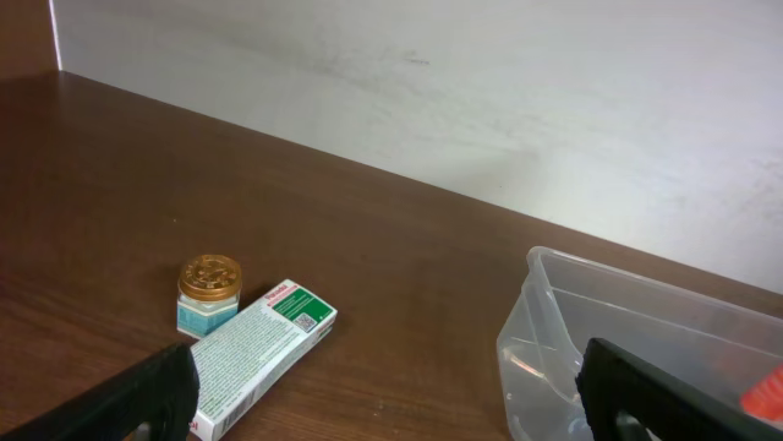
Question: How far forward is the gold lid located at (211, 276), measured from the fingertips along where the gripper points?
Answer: approximately 6.0 in

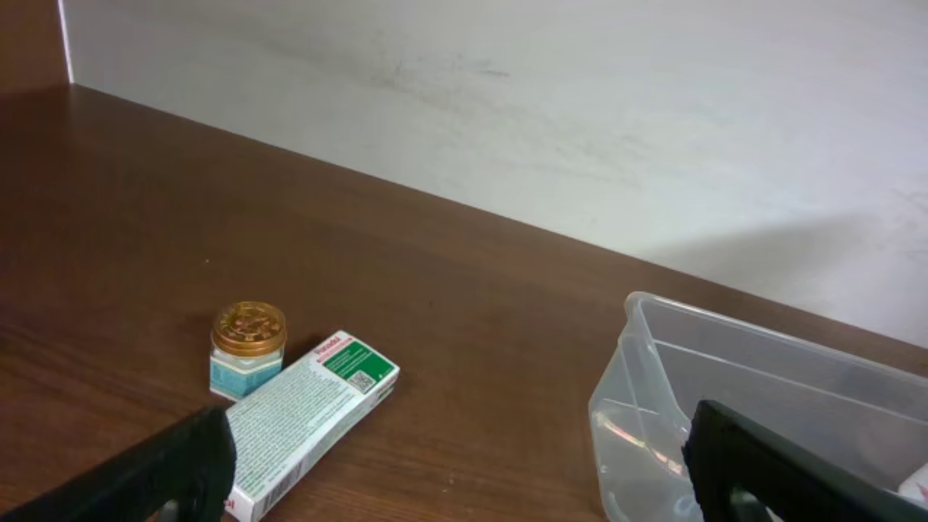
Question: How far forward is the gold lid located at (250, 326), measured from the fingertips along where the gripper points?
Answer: approximately 6.0 in

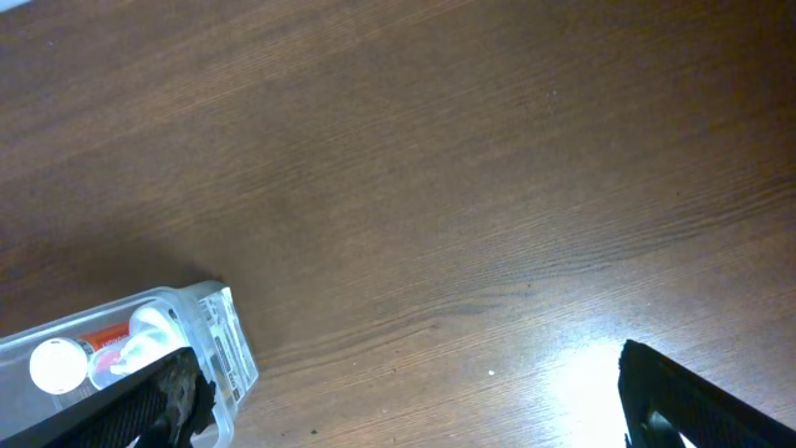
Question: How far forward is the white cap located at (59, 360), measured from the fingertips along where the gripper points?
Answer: approximately 4.6 in

